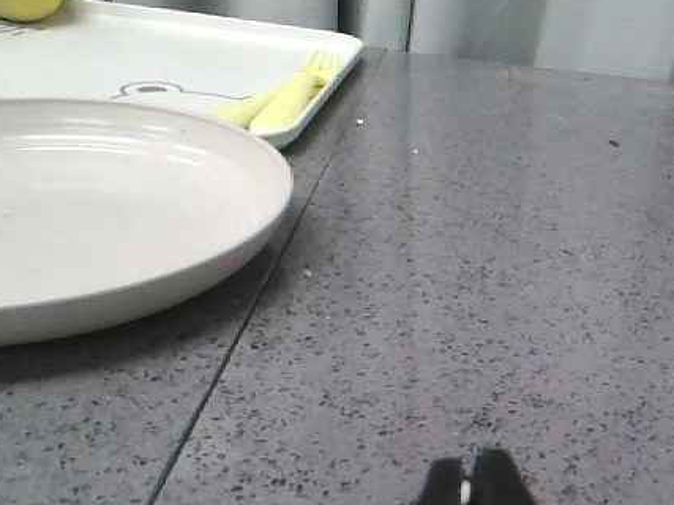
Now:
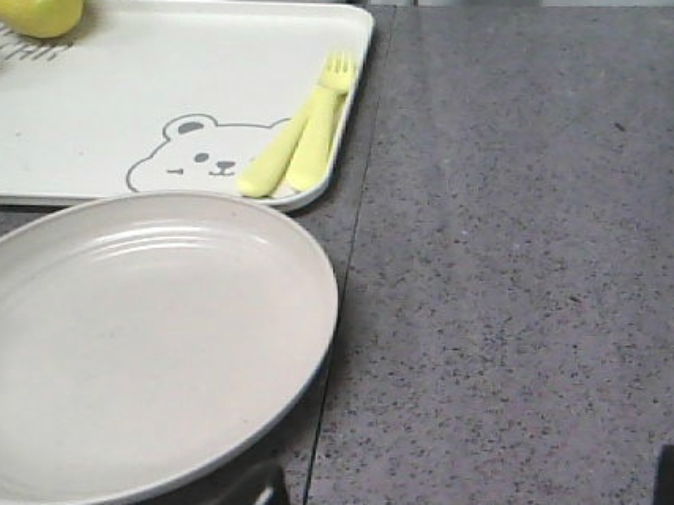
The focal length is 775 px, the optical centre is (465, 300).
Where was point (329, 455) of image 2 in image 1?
[255, 346]
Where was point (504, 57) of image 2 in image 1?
[493, 89]
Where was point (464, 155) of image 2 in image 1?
[448, 142]
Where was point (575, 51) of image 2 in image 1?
[566, 94]
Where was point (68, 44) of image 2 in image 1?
[38, 28]
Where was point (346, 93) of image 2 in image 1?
[326, 83]
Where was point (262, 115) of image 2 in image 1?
[232, 90]
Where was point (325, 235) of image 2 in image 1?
hidden
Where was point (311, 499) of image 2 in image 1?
[223, 383]
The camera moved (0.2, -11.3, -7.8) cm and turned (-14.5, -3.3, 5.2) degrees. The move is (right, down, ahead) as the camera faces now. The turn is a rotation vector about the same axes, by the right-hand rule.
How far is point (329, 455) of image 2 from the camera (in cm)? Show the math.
Same point in image 1: (255, 346)
Lens distortion: small
With the camera's turn undone = (255, 346) rotated by (14.5, 3.3, -5.2) degrees = (296, 166)
Disparity in y = 166 - 455 = -289 px
Pixels from centre = 166 - 300 = -134 px
Depth = (focal length · move down - pixels from centre · move ahead) / disparity = (775 · (-11.3) - (-134) · (-7.8)) / (-289) = (-8757.5 - 1045.2) / (-289) = -9802.7 / (-289) = 33.9 cm
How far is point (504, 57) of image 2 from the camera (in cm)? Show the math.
Same point in image 1: (493, 89)
Lens distortion: small
With the camera's turn undone = (493, 89) rotated by (14.5, 3.3, -5.2) degrees = (513, -148)
Disparity in y = -148 - 57 = -205 px
Pixels from centre = -148 - 300 = -448 px
Depth = (focal length · move down - pixels from centre · move ahead) / disparity = (775 · (-11.3) - (-448) · (-7.8)) / (-205) = (-8757.5 - 3494.4) / (-205) = -12251.9 / (-205) = 59.8 cm
